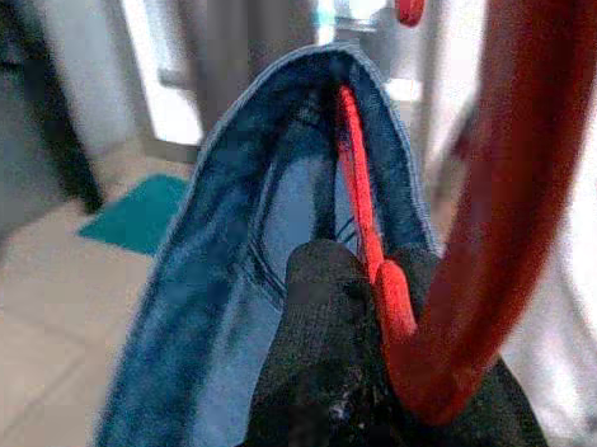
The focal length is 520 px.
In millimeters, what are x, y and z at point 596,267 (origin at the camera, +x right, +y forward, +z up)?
(164, 271, -24)

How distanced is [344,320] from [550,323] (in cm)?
29.7

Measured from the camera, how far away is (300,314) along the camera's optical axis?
0.07 metres

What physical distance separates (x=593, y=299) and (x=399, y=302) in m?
0.26

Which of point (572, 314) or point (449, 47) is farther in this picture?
point (449, 47)

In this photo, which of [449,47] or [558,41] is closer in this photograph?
[558,41]

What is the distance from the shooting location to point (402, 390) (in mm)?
63

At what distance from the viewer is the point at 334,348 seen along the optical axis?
0.208ft

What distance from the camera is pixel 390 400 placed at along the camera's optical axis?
0.205ft

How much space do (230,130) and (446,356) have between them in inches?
5.24

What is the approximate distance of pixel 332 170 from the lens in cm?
18.2

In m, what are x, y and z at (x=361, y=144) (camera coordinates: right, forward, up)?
(0.017, 0.138, 0.022)

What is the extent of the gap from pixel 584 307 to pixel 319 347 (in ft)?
0.91

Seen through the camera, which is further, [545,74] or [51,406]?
[51,406]

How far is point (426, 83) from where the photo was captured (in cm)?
81.6

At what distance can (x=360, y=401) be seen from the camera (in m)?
0.06

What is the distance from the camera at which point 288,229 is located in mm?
187
